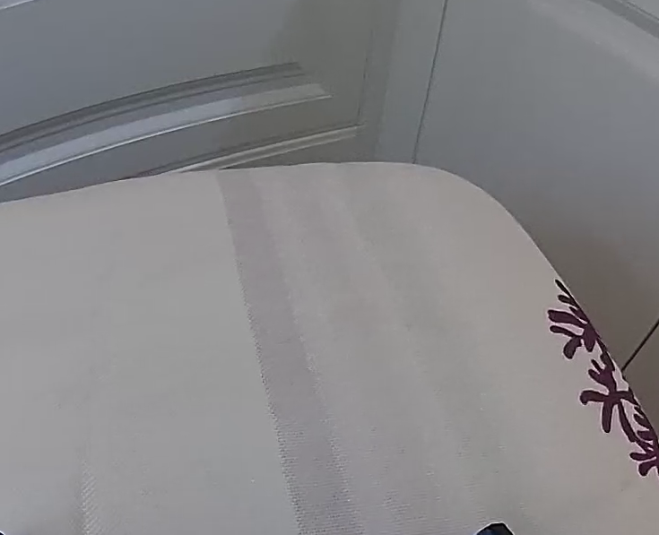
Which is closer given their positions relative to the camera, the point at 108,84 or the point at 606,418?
the point at 606,418

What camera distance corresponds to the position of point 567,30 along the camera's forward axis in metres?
0.420

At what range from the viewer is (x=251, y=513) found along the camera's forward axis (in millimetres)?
108

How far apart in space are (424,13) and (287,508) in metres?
0.558

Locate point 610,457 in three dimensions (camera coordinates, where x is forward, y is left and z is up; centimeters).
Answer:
(13.0, -7.8, -4.6)

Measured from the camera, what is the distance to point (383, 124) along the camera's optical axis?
0.671m

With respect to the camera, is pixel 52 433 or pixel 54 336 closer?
pixel 52 433

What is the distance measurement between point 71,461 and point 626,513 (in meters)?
0.138

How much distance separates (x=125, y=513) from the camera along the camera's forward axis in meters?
0.103

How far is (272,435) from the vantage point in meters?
0.123

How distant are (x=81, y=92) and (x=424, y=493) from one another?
1.457ft

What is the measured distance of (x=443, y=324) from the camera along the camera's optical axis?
15.6cm

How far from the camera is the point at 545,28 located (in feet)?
1.438

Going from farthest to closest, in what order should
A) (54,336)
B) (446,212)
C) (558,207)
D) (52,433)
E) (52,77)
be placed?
(558,207) → (52,77) → (446,212) → (54,336) → (52,433)

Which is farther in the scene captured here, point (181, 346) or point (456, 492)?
point (181, 346)

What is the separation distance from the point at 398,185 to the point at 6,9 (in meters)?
0.350

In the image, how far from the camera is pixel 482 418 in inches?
5.29

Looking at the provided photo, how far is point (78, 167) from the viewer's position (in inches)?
18.74

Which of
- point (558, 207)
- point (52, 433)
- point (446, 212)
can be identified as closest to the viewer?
point (52, 433)

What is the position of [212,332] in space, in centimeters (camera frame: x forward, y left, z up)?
(14.4, 3.1, -1.7)

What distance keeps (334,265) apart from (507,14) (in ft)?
1.370

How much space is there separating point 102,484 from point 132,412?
0.065 feet

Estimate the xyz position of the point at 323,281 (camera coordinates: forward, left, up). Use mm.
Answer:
(162, 2, -4)
